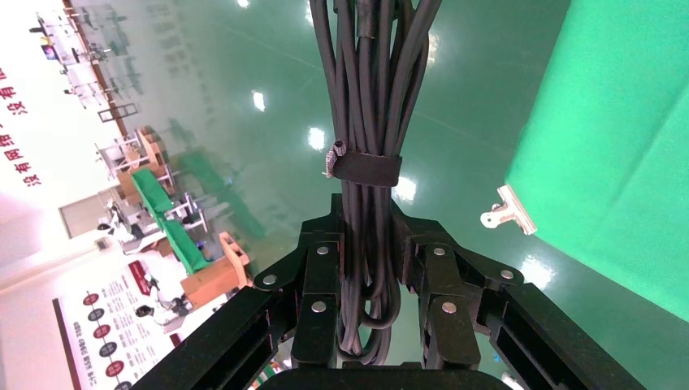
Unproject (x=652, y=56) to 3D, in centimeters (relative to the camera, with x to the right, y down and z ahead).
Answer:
(29.1, -13.6, 33.3)

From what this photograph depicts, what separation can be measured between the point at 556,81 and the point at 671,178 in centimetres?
15.5

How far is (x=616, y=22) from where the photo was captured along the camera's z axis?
342mm

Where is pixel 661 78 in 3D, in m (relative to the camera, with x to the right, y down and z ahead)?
(0.303, -0.116, 0.336)

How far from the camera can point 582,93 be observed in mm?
392

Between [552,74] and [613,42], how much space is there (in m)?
0.07

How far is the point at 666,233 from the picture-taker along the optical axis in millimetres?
388

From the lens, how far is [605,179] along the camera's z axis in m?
0.41

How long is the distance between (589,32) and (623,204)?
19.9 cm

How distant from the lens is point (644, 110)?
0.36m

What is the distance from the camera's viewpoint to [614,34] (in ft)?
1.14

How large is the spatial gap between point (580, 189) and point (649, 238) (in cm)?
8.8

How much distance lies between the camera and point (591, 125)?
0.40 meters

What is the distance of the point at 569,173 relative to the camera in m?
0.44

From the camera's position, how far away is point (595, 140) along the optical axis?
0.40m

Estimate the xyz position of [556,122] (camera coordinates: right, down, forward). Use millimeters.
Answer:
(258, -94, 427)

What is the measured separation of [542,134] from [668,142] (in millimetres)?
123

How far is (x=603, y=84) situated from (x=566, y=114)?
0.05m
